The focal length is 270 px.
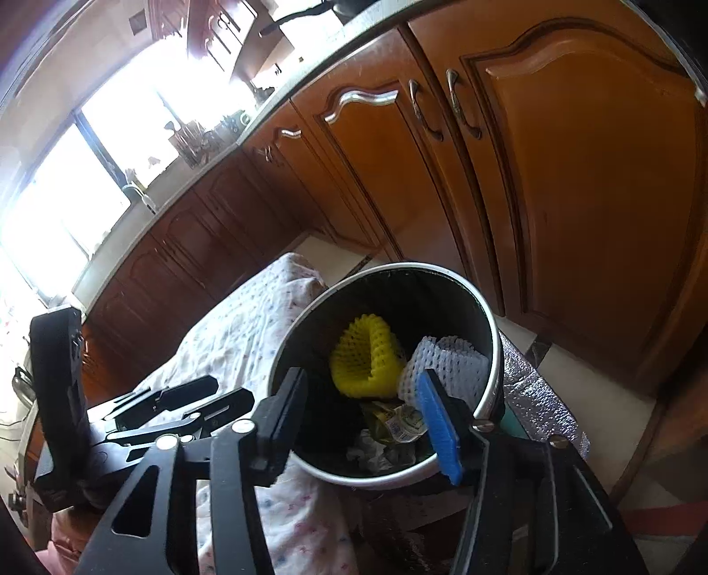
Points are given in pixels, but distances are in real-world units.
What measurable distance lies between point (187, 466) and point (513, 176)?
45.6 centimetres

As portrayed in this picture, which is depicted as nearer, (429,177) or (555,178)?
(555,178)

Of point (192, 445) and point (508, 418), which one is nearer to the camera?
point (192, 445)

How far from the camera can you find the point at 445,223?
0.55 metres

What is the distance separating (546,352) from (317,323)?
1.862ft

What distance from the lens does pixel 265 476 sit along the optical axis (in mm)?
65

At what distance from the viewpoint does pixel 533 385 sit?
35.2 centimetres

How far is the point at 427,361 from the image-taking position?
228mm

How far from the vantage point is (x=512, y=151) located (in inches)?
11.54

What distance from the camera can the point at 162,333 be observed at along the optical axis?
137.4cm

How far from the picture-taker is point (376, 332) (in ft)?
0.89

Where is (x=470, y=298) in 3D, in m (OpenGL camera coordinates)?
(0.088, 0.004, -0.206)

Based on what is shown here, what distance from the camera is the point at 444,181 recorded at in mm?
452

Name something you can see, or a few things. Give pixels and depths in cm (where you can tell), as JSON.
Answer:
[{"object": "silver foil mat", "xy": [536, 398], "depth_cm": 33.7}, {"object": "round trash bin", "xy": [487, 309], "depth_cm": 18.0}, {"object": "yellow foam net", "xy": [367, 358]}, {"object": "white foam net", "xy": [447, 367]}]

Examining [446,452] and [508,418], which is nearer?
[446,452]

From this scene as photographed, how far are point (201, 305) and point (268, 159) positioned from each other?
966 millimetres

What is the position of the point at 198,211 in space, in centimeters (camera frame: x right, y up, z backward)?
(-89.7, 51.5, -127.0)

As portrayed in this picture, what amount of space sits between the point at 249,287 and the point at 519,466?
0.64 metres
